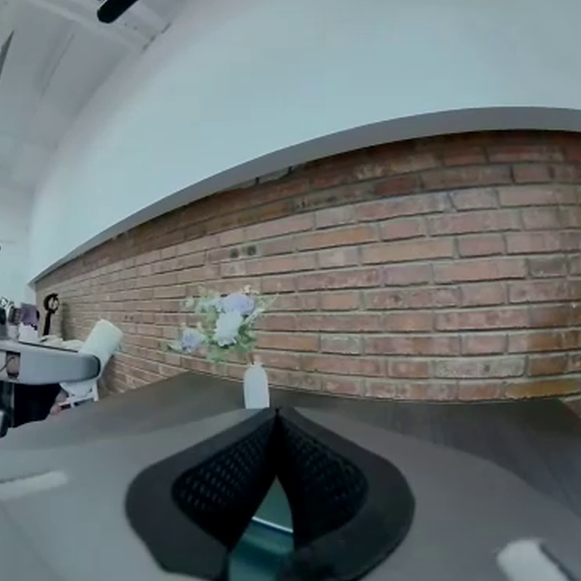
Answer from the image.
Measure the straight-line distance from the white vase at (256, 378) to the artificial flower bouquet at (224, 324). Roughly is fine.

0.17 m

